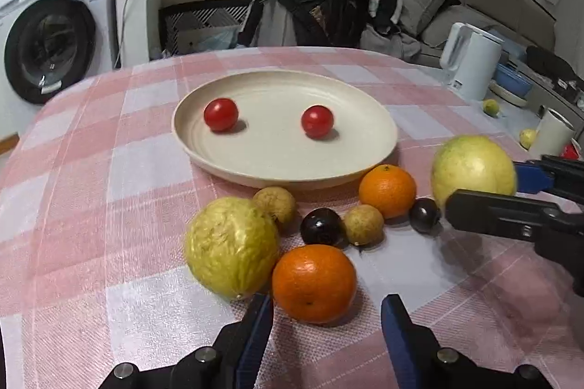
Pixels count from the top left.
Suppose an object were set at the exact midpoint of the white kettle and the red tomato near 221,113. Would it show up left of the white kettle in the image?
Yes
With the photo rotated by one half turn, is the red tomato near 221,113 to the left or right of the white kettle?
Right
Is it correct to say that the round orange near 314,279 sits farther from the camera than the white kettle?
No
